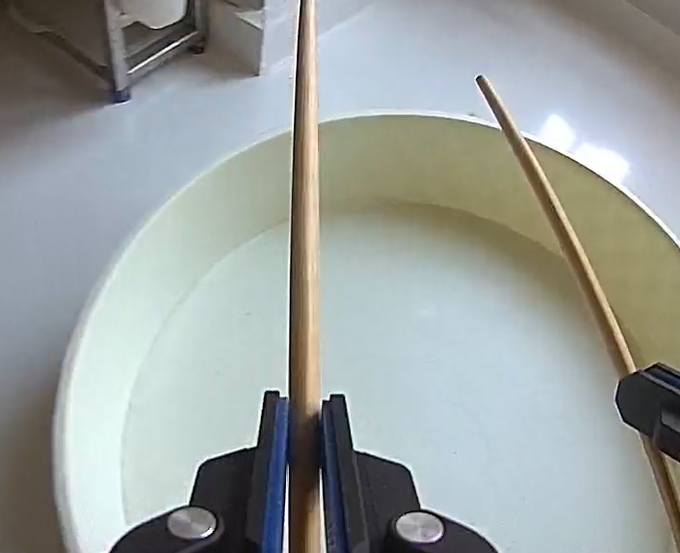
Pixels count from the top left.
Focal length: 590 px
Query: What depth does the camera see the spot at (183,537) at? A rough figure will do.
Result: 7 cm
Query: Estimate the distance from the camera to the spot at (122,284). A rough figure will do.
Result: 21 cm
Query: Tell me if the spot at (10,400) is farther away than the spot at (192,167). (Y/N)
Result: N
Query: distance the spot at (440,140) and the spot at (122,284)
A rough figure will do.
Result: 16 cm
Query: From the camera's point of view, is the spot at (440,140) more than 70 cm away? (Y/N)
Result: N
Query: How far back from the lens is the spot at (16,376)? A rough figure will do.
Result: 25 cm
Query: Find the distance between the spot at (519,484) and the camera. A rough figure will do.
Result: 24 cm
